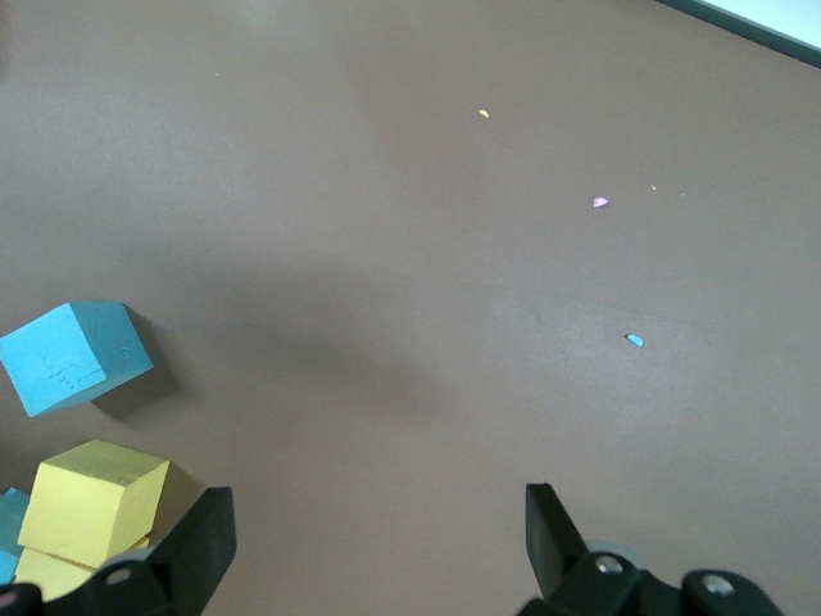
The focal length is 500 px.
If I wanted my jaws lined up with the light blue block at (67,358), how far would I slide sideways?
Answer:
left: 224 mm
Is the yellow block at (95,494) found on the right side of the jaws from the camera's view? Return a boolean.
Answer:
false
Estimate how much forward motion is left before the fingertips draw level with the light blue block at (67,358).
Answer:
176 mm
tcp to the yellow block at (95,494) along the approach axis, how far
Answer:
165 mm
